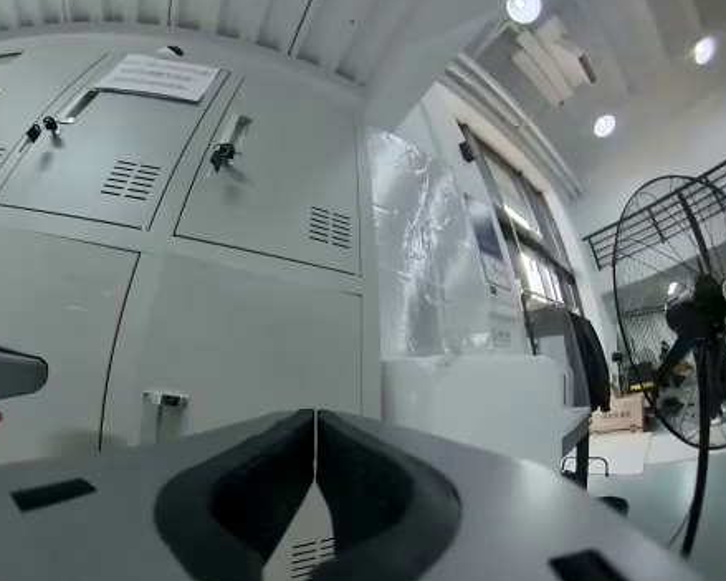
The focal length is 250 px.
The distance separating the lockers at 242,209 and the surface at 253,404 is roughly 24 centimetres.
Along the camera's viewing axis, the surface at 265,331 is 26 centimetres out.
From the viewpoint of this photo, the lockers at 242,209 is 30 centimetres away.
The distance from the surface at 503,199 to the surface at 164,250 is 341 centimetres.
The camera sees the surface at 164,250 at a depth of 23 centimetres.
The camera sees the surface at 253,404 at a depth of 23 centimetres.
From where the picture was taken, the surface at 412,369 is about 35 centimetres away.
